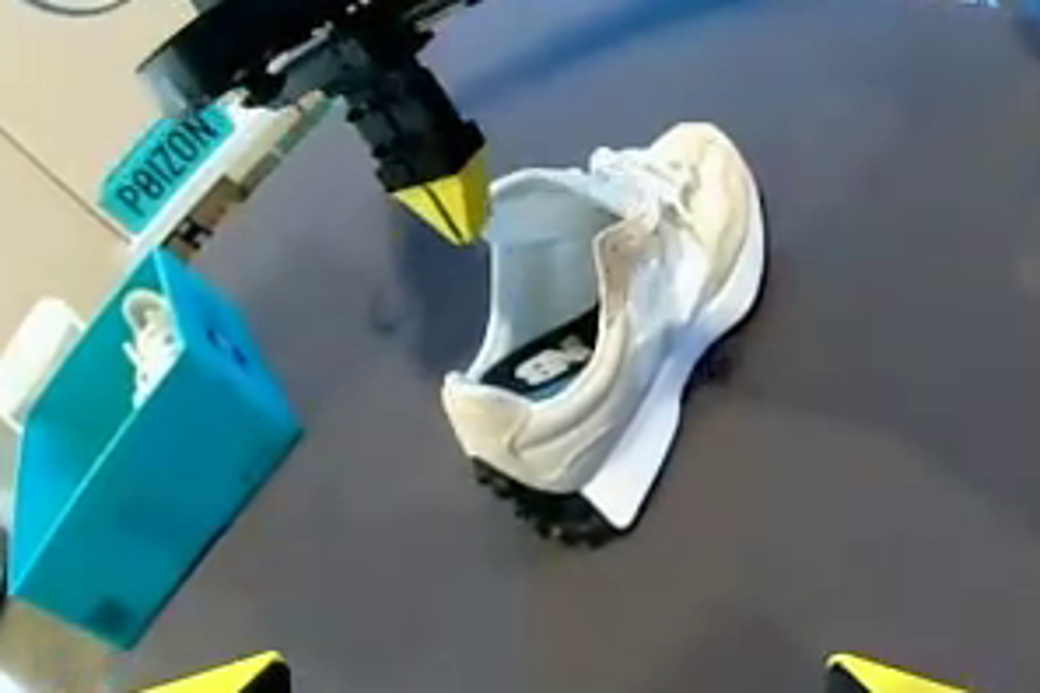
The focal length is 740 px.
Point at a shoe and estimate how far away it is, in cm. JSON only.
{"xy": [625, 264], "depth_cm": 37.7}
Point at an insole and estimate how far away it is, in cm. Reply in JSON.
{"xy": [541, 369], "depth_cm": 39.8}
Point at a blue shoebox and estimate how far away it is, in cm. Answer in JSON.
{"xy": [127, 491], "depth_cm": 55.4}
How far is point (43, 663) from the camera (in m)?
2.377
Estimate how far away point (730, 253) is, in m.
0.421
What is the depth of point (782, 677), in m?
0.317
